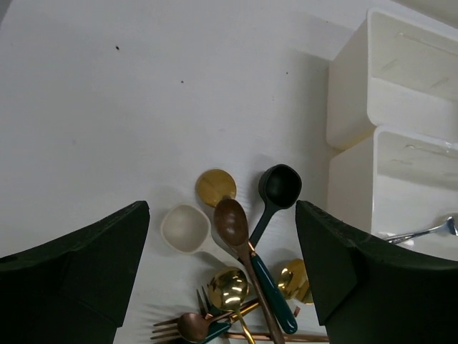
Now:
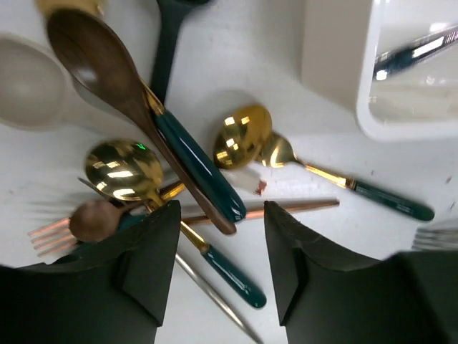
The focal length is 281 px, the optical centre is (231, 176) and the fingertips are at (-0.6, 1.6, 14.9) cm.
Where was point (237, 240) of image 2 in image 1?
out of view
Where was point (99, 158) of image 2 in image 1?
[219, 277]
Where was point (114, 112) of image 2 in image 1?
[229, 251]
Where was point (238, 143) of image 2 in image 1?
[285, 286]
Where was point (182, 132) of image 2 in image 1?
[264, 268]
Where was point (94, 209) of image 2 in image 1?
[195, 316]
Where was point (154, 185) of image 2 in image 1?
[240, 301]
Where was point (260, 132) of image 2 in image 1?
[299, 281]
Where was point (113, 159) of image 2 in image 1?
[225, 280]
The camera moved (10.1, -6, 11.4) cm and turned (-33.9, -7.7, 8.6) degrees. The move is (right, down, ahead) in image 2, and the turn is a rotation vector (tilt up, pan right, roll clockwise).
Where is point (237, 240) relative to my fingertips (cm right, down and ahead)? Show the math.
Same point in image 1: out of view, so can't triangulate
Estimated depth: about 22.1 cm
Right of the camera = (x - centre x) * depth / focal length = (237 - 231) * 22.1 / 281 = 0.5 cm
Down from the camera = (y - centre y) * depth / focal length = (240 - 176) * 22.1 / 281 = 5.0 cm
Offset = (right, down, depth) - fingertips = (0.5, 5.0, 22.1) - (-0.6, 1.6, 14.9) = (1.1, 3.4, 7.2) cm
Between the fingers? no
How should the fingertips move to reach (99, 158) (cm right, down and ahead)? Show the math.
Same point in image 1: (219, 277)
Lens distortion: small
With the camera's turn undone = (219, 277) rotated by (33.9, 7.7, -8.6) degrees = (260, 103)
Shift in x = 260 - 99 = 161 px
Pixels from centre = 260 - 231 = 29 px
Depth = (focal length * move right - pixels from centre * move ahead) / shift = (281 * 10.1 - 29 * 11.4) / 161 = (2838.1 - 330.6) / 161 = 2507.5 / 161 = 15.6 cm
Right of the camera = (x - centre x) * depth / focal length = (99 - 231) * 15.6 / 281 = -7.3 cm
Down from the camera = (y - centre y) * depth / focal length = (158 - 176) * 15.6 / 281 = -1.0 cm
Offset = (right, down, depth) - fingertips = (-7.3, -1.0, 15.6) - (-0.6, 1.6, 14.9) = (-6.7, -2.6, 0.7) cm
Between the fingers? no
